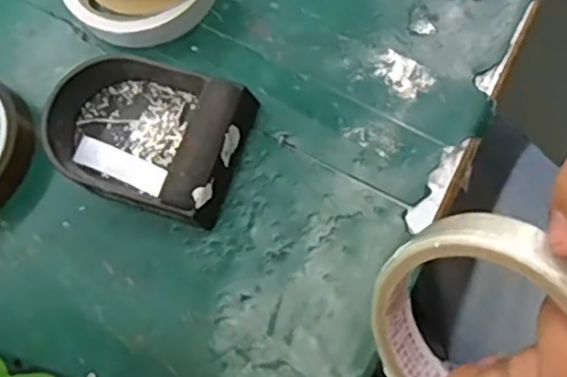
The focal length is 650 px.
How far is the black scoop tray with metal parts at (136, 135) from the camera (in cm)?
35.0
